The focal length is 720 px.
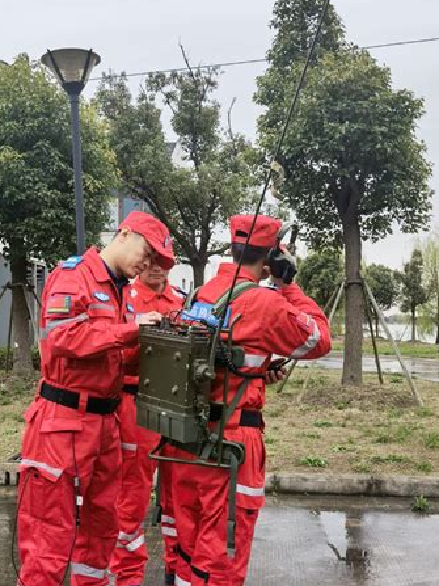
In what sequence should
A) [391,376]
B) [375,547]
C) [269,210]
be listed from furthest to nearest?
[269,210] → [391,376] → [375,547]

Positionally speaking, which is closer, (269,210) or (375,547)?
(375,547)

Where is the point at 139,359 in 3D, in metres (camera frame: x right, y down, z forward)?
(-0.34, 0.29, 3.07)

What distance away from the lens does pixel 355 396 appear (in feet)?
34.9

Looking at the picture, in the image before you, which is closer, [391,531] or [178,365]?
[178,365]

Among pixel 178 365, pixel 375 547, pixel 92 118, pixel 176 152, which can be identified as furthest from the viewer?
pixel 176 152

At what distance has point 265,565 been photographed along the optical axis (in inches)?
172

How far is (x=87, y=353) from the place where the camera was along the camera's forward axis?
2.83 m

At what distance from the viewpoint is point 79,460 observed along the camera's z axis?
292 centimetres

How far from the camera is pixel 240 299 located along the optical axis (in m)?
2.95

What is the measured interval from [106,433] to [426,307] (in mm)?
41847

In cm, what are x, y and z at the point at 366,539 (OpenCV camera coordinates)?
(101, 169, 492)

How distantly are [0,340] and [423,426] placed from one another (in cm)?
1471

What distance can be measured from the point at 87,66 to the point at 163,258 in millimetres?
4096

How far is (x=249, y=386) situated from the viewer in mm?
2969

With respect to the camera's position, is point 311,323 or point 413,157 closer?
point 311,323

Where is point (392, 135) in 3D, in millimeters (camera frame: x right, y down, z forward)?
(2404, -2186, 10123)

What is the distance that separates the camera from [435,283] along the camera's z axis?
138ft

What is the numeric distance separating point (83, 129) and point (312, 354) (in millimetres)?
9653

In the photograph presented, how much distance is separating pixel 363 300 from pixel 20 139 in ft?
19.4

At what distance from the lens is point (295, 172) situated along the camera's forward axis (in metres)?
10.8

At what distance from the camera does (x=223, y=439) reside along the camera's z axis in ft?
9.21

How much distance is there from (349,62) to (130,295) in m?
7.48
